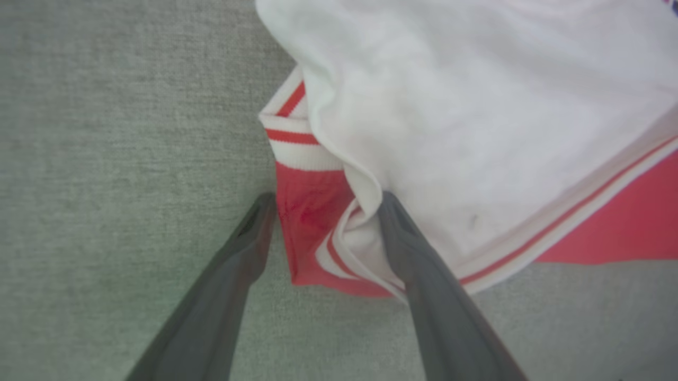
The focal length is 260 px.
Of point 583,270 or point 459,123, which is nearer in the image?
point 459,123

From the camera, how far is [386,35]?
0.288 ft

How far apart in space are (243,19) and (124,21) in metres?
0.037

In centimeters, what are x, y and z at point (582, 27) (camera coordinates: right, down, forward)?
(9.9, -6.2, 9.8)

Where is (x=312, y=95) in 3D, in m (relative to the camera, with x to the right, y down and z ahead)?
(-0.009, -0.030, 0.088)

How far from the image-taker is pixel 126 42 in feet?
0.258

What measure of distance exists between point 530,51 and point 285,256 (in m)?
0.123

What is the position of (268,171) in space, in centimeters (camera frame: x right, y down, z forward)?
(-2.5, -0.4, 9.3)

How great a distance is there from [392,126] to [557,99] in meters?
0.072

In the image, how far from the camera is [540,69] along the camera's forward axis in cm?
9.9

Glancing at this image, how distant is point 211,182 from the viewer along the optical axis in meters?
0.090

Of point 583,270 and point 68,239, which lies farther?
point 583,270

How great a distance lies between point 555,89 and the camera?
102 millimetres

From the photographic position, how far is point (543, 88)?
4.00 inches

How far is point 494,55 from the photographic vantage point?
3.76 inches

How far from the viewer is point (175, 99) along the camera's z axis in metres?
0.084

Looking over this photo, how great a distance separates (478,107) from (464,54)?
0.020m

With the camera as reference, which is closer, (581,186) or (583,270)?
(581,186)

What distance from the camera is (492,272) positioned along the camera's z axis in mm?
108

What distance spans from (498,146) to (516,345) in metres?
0.113

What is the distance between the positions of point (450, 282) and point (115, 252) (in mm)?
110

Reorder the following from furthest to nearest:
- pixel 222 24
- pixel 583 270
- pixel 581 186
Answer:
pixel 583 270
pixel 581 186
pixel 222 24

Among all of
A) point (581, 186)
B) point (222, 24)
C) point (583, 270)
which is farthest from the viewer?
point (583, 270)
